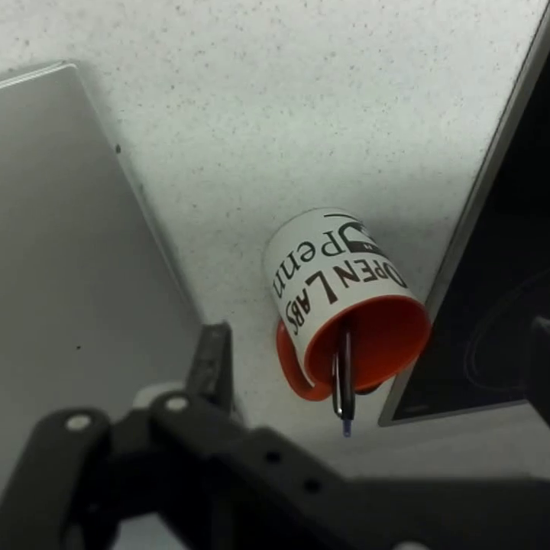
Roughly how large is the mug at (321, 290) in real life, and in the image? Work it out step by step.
Real span ~ 12.6 cm
Endpoints: (281, 227), (381, 383)
Apparent span = sqrt((381 - 281)**2 + (383 - 227)**2) = 185 px
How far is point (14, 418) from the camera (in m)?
0.41
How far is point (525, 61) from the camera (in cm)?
36.4
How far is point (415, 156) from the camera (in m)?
0.39
